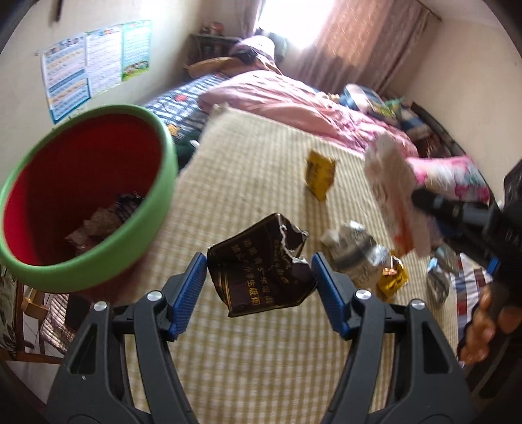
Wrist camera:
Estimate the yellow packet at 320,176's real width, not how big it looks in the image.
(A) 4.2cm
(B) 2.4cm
A

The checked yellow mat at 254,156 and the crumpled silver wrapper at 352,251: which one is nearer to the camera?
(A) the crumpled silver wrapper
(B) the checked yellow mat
A

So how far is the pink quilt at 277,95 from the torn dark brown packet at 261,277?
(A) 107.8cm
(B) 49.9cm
A

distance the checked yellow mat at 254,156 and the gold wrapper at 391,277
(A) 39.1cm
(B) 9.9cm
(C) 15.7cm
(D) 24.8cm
D

